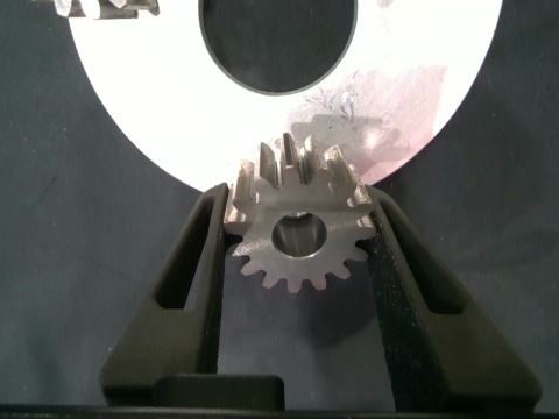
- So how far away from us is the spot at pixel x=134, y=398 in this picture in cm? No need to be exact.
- 6 cm
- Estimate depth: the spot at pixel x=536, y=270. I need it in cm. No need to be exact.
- 18 cm
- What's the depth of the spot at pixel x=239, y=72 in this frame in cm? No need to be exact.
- 14 cm
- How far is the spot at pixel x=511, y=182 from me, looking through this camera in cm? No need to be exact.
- 16 cm
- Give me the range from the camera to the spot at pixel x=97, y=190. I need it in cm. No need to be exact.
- 16 cm
